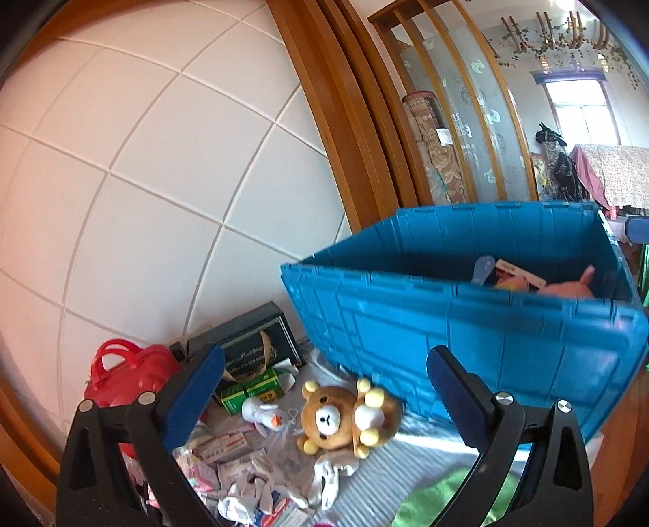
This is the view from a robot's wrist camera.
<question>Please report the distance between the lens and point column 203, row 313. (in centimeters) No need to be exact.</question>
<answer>68 cm.</answer>
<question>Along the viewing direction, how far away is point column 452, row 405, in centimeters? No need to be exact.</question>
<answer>8 cm.</answer>
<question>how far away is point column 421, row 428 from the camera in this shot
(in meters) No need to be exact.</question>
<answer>0.34 m.</answer>
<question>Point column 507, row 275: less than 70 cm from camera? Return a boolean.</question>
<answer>True</answer>
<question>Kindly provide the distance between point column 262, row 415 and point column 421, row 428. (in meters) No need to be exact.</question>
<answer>0.32 m.</answer>
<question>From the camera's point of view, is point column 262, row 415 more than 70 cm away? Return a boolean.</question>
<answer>False</answer>
